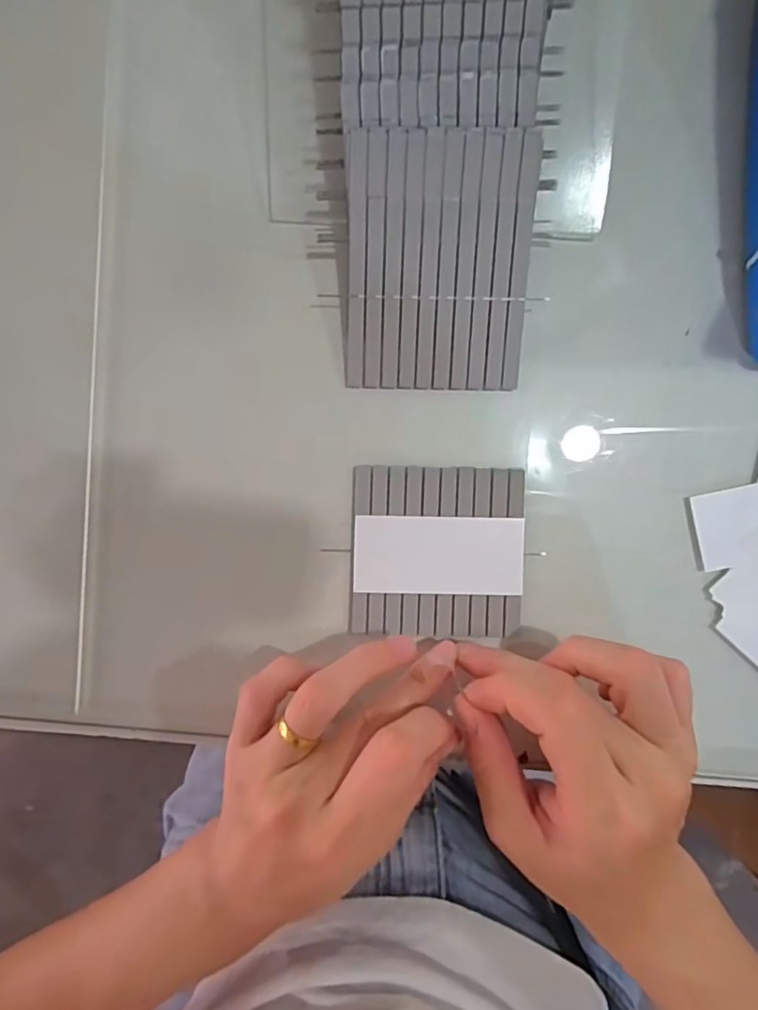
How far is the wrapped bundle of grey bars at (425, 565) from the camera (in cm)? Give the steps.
Edge pixels: (436, 466), (436, 637)
Physical size ≈ 7.9 cm
Size in pixels = 637 − 466 = 171 px
Focal length ≈ 580 px
Distance = focal length × physical size ÷ size in pixels = 580 × 7.9 ÷ 171 = 26.8 cm
